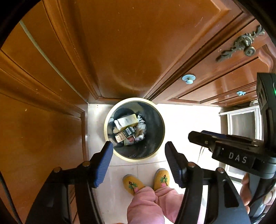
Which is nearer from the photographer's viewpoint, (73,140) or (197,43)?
(197,43)

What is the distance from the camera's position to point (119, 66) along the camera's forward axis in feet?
0.811

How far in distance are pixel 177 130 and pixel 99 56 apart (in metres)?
0.616

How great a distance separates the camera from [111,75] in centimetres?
29.4

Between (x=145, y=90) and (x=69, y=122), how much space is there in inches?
12.01

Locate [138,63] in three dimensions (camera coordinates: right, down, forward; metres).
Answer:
(0.004, -0.127, 0.231)

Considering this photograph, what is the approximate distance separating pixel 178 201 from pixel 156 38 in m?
0.546

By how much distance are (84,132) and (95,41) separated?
428 mm

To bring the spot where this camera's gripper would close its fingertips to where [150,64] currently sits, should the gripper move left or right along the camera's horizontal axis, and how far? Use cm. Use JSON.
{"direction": "right", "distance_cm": 3.2}

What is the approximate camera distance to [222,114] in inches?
29.30

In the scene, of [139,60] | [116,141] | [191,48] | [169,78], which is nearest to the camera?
[191,48]

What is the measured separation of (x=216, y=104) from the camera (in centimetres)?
70.1

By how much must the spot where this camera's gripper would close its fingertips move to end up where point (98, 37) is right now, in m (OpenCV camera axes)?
(-0.069, -0.173, 0.008)

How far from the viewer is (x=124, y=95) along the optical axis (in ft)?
1.606

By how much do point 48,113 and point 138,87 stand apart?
12.20 inches

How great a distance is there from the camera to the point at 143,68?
0.253 m

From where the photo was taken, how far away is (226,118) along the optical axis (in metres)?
0.731

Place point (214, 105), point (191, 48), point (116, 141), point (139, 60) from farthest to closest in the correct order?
point (214, 105)
point (116, 141)
point (139, 60)
point (191, 48)

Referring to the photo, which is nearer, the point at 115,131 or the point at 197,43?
the point at 197,43

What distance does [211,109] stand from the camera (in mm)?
760

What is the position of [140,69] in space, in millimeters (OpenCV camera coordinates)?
(7, -123, 259)

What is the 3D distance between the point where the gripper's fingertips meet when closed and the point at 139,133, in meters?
0.407

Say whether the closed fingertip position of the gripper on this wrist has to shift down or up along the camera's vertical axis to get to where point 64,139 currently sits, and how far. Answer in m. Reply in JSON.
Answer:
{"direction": "down", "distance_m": 0.033}

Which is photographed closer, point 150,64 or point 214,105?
point 150,64

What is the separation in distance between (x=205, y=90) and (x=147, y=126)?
0.336 m

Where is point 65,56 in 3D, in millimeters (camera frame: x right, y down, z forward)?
(-161, -134, 171)

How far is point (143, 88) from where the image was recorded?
0.392m
